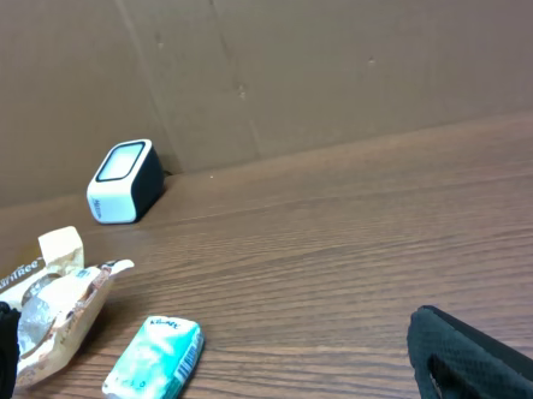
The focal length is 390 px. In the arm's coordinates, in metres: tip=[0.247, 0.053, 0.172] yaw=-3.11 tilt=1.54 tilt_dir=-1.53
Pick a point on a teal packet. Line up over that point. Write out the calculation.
Teal packet: at (152, 369)
Spot straight below the gripper: below the picture
Error right in the picture ≈ -0.107 m
Error up in the picture ≈ 0.131 m
Picture right, in the arm's axes = (cos(yaw), sin(yaw)) = (cos(-3.11), sin(-3.11)) = (-1.000, -0.032)
Picture up, in the arm's axes = (-sin(yaw), cos(yaw)) = (0.032, -1.000)
Move = error right × picture right + error up × picture up = -0.107 × (-1.000, -0.032) + 0.131 × (0.032, -1.000) = (0.111, -0.128) m
Goal = tip + move = (0.247, 0.053) + (0.111, -0.128) = (0.358, -0.075) m
Distance to move = √(0.111² + (-0.128)²) = 0.169 m
Lined up to begin with (within 0.02 m)? 0.169 ≥ 0.02, so no
